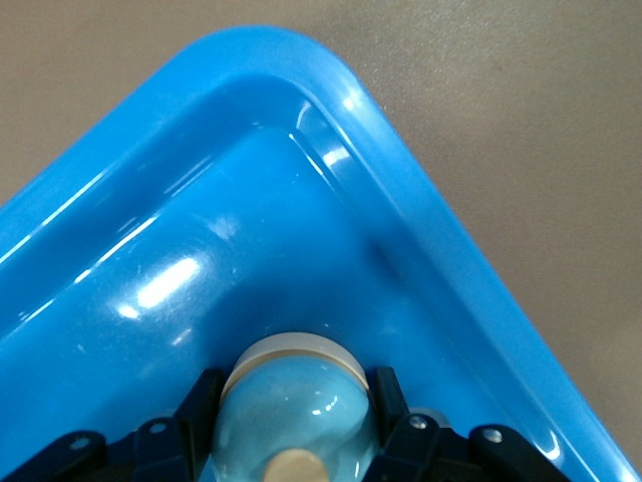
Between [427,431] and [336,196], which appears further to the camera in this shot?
[336,196]

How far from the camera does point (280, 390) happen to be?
122 mm

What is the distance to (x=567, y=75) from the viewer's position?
5.39 inches

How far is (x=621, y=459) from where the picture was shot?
0.407ft

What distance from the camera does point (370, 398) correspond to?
0.440 feet

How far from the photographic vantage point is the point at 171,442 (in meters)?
0.10

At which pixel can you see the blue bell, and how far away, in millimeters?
(296, 407), 119 millimeters

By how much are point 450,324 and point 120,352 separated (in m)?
0.13

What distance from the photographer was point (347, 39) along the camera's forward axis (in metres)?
0.13

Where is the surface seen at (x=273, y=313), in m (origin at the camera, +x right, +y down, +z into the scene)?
(-0.019, 0.027, 0.148)

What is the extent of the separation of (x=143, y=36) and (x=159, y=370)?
0.403ft

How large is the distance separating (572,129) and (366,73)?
0.255 feet

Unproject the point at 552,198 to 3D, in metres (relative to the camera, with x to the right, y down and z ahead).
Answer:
(0.086, -0.017, 0.144)

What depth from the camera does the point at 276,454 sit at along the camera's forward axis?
11.4cm

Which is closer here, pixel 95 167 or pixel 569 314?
pixel 95 167

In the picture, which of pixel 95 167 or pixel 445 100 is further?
pixel 445 100

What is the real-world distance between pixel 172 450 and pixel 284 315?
60mm

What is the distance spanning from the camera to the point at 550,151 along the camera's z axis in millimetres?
141
